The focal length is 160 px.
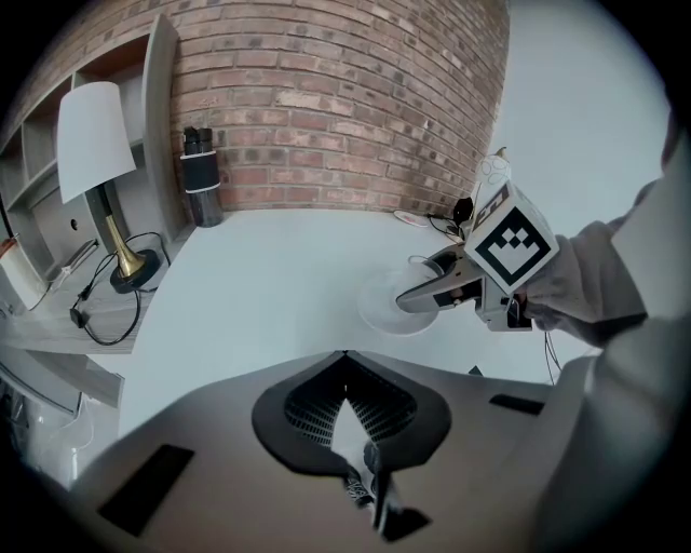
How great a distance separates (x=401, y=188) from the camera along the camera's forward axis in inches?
24.61

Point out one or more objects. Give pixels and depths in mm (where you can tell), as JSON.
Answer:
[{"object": "dish", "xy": [383, 310], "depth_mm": 248}, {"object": "black bottle", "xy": [202, 178]}, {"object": "lamp", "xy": [92, 129]}]

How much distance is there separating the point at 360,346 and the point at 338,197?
0.524m

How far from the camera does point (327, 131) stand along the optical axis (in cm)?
40.3

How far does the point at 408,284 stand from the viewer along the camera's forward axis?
217 mm

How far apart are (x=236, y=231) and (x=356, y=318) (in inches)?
14.12

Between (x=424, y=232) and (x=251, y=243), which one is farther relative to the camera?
(x=424, y=232)

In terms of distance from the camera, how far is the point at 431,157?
565 millimetres

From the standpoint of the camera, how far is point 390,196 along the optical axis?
0.633 meters

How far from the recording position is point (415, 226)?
609 millimetres

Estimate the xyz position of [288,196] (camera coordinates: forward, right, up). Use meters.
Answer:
(0.497, -0.185, 0.260)

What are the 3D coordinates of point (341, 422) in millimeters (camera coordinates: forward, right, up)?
(126, -3, -145)

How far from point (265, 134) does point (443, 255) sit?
539 millimetres

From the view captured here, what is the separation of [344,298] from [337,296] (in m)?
0.013

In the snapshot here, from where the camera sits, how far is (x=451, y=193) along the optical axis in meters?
0.739

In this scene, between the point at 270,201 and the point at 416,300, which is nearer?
the point at 416,300

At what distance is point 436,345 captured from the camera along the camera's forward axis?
0.702ft
